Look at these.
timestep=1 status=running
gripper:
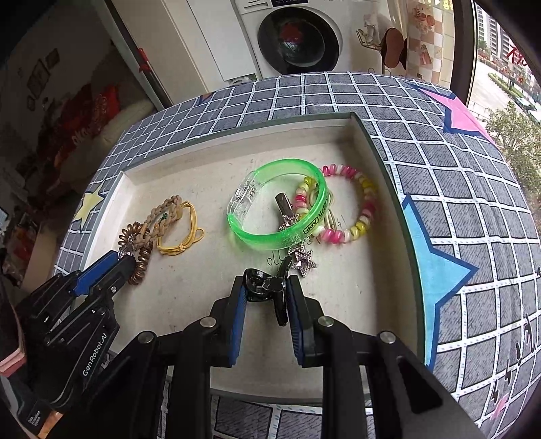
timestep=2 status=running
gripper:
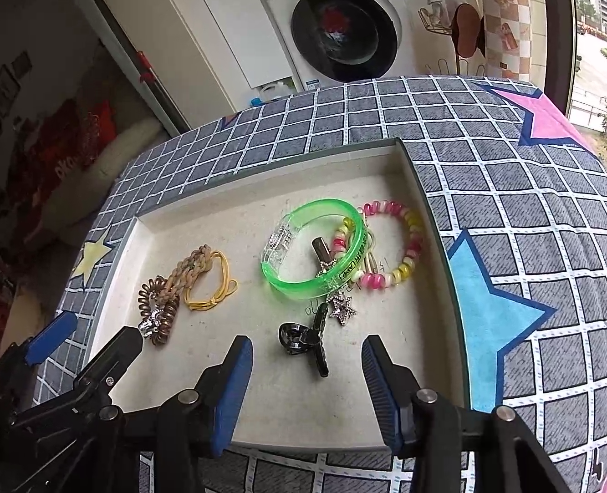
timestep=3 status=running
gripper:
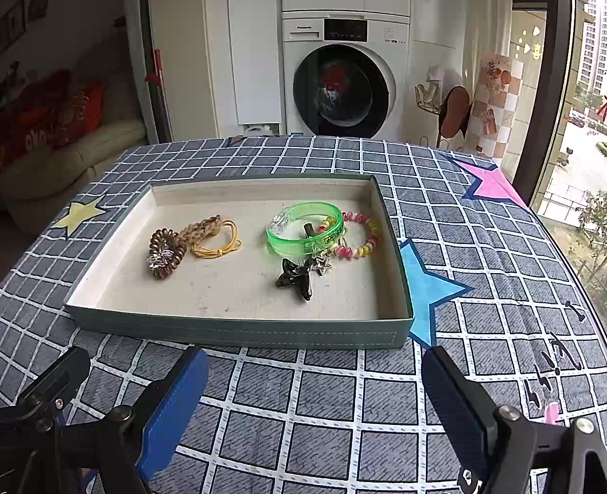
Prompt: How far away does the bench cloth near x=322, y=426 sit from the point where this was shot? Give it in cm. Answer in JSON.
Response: {"value_cm": 16.5}

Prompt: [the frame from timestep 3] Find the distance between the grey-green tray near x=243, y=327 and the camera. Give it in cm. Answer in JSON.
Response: {"value_cm": 19.5}

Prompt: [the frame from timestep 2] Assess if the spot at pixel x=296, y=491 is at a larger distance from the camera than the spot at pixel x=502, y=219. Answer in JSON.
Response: {"value": false}

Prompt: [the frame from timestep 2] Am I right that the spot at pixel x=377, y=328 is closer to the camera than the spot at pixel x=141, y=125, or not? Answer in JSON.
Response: {"value": true}

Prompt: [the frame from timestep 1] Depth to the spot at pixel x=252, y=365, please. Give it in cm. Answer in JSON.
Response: {"value_cm": 11.2}

